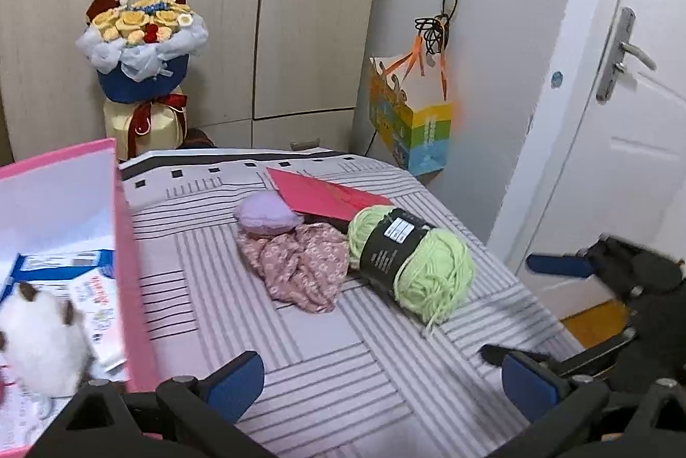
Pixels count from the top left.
Operator: Compared with the flower bouquet located at (140, 55), which side is the white door located at (630, 115) on in the image, left or right?
Robot: Right
Operator: With the gripper fingers opening to 3.3 centimetres, is the lilac puff located at (265, 213) narrow enough to fit between them?
Robot: Nope
Operator: Relative to the pink floral cloth located at (298, 265), is the white door located at (630, 115) on the left or the right in the image?
Robot: Right
Operator: Going from the colourful paper bag located at (414, 126) to the white door located at (630, 115), what are the camera-frame left/right, up/down and forward/back distances? Use cm.
Robot: Right: 53.9 centimetres; up: 7.4 centimetres; back: 2.4 centimetres
Operator: What displacement of the pink floral cloth located at (298, 265), in camera-frame left/right, up/down and forward/back, would make it coincide with the lilac puff located at (265, 213)? Use cm.
Robot: Left: 2.9 centimetres; up: 4.6 centimetres; back: 0.5 centimetres
Operator: The red envelope located at (331, 196): which way does the flower bouquet located at (140, 55) have to move to get there, right or left?
Robot: Right
Operator: The flower bouquet located at (140, 55) is the target. Does the pink floral cloth located at (298, 265) need to go farther from the camera or closer to it to reach it? Answer with one word.
Robot: Farther
Operator: in terms of distance from the camera, is the red envelope located at (331, 196) farther or closer than the white door located at (630, 115)?
Robot: Closer
